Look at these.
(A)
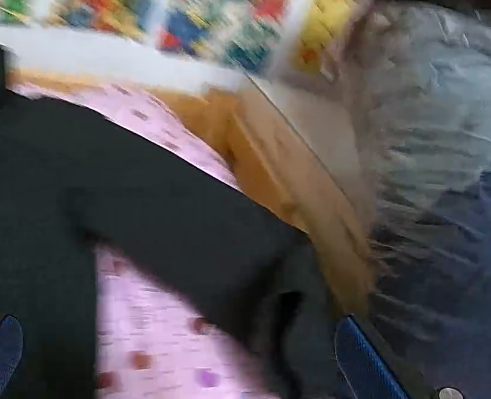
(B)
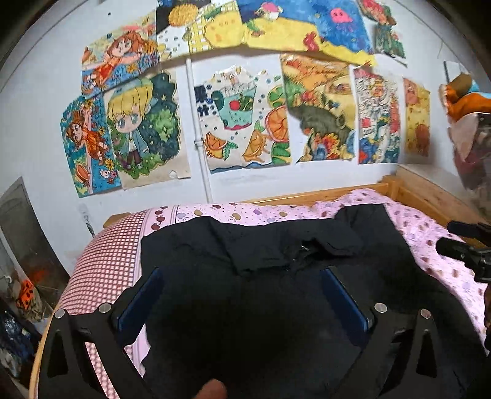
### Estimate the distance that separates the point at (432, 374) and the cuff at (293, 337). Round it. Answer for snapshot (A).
11 centimetres

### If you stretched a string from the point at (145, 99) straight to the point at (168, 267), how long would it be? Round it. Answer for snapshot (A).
42 centimetres

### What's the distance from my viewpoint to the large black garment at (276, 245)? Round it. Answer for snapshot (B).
29 centimetres

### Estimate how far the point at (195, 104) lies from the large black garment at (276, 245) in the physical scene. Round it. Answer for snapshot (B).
44 centimetres

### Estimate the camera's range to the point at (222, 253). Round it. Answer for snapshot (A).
37 centimetres

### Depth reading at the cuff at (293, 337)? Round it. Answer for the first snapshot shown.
27 centimetres

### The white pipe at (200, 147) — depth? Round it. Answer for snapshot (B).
53 centimetres

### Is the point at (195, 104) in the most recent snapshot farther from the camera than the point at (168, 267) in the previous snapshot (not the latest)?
yep

